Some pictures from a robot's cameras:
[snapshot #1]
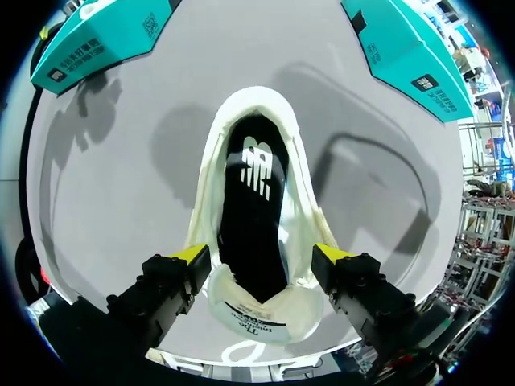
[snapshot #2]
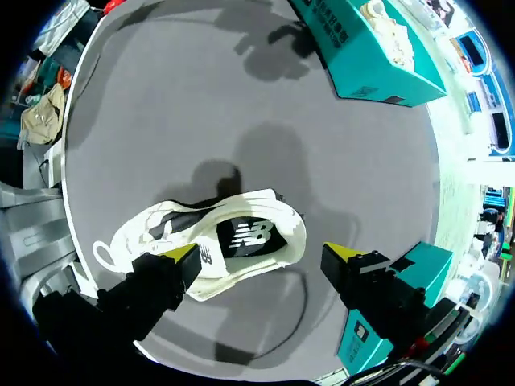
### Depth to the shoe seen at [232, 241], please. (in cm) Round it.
21cm

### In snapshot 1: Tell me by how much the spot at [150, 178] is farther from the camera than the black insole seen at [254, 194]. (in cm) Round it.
3cm

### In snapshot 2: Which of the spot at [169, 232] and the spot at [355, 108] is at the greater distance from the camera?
the spot at [355, 108]

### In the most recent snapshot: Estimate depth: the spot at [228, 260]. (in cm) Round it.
19cm

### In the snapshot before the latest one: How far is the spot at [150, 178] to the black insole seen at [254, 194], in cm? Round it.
14cm

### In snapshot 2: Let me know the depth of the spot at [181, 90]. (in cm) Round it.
23cm

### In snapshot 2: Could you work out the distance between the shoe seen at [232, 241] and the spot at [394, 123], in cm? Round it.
42cm

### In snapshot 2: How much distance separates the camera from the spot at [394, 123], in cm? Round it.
29cm

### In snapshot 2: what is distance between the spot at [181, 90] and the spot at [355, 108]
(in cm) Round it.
32cm

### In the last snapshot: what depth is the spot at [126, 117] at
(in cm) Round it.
21cm

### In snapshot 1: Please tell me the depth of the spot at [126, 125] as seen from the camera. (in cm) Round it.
18cm

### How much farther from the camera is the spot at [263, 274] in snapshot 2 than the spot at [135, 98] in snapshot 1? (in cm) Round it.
8cm

